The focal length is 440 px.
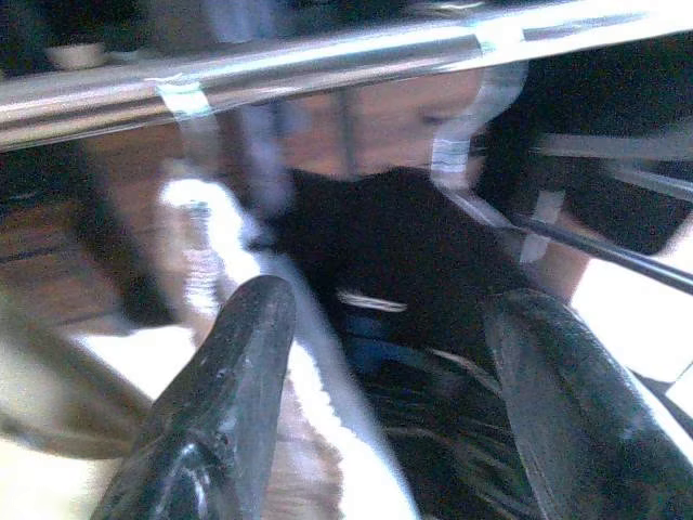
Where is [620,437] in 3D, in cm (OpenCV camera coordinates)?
(3.7, 2.5, 6.0)

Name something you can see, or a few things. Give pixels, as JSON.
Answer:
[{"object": "rail", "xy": [325, 64]}]

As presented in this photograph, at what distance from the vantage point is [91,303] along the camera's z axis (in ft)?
2.726

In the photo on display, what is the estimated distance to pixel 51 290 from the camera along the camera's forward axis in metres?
0.852

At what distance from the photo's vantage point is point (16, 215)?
84.1 centimetres

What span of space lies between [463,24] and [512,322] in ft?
0.340

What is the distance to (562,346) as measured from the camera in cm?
7.0

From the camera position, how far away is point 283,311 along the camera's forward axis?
85mm

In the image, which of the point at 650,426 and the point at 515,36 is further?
the point at 515,36

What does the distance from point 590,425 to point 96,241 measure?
0.969 meters

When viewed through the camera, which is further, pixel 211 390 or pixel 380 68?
pixel 380 68

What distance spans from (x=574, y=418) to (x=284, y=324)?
51 mm

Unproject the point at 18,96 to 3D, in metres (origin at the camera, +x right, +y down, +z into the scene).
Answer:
(-0.094, -0.046, 0.125)

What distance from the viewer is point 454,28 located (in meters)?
0.141

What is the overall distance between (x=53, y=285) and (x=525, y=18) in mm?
964

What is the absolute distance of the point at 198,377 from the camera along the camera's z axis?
6.3 centimetres

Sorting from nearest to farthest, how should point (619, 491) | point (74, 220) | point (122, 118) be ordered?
point (619, 491), point (122, 118), point (74, 220)

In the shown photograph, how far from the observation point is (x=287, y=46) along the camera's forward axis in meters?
0.138
